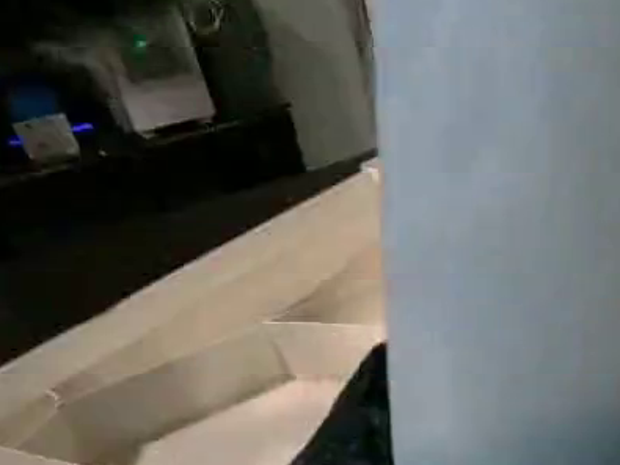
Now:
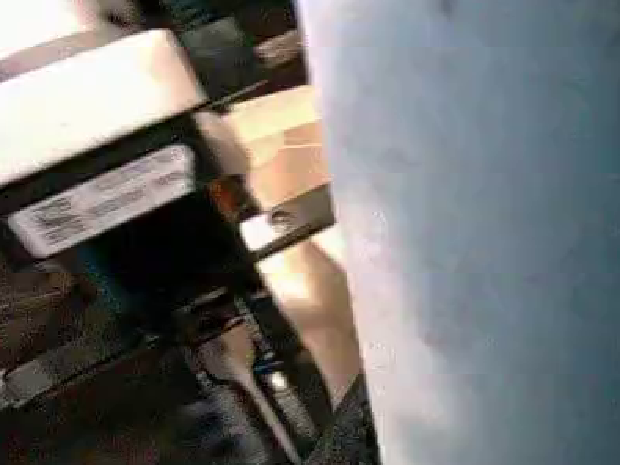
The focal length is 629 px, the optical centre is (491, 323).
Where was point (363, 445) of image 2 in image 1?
on the gripper
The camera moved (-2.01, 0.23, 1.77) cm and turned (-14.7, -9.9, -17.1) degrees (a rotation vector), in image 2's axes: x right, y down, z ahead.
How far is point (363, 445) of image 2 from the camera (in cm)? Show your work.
Match in image 1: it moves with the camera, so can't triangulate
Estimated depth ≈ 8.1 cm
